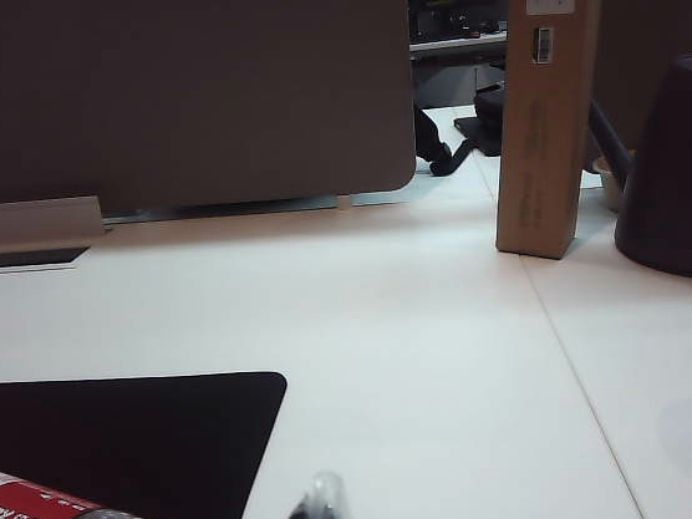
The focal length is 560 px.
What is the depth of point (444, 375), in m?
0.407
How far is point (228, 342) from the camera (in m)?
0.479
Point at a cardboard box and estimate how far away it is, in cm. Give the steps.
Location: (543, 123)
Opposite edges: (501, 125), (587, 130)
Span in pixels = √((587 − 501)² + (130 − 125)²) = 86 px
True span ≈ 7.7 cm
Depth = focal length × true span / span in pixels = 560 × 7.7 / 86 = 50.1 cm
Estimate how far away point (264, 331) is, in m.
0.489
